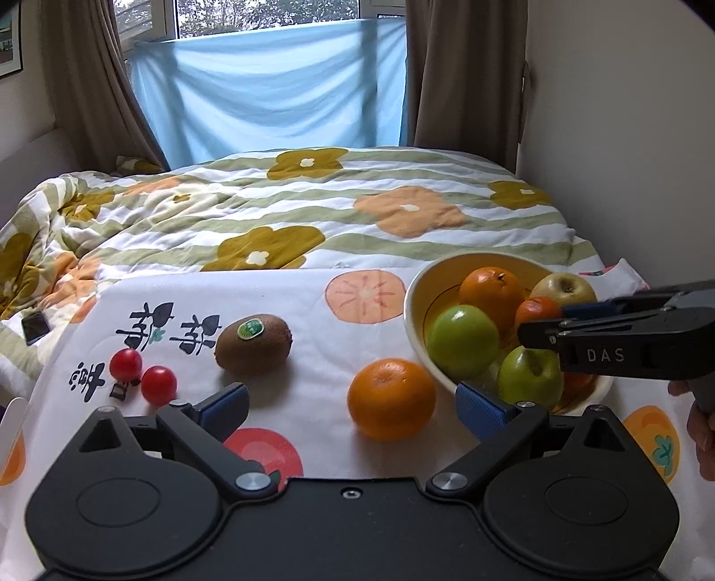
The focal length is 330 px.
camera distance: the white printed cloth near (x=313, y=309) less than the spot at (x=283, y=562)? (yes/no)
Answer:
no
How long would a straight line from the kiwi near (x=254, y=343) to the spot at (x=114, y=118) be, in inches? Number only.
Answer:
65.9
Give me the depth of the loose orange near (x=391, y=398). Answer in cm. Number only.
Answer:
19.9
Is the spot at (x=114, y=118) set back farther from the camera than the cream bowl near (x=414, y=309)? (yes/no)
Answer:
yes
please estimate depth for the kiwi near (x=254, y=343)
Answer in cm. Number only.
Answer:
24.5
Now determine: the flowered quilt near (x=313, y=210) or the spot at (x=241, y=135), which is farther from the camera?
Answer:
spot at (x=241, y=135)
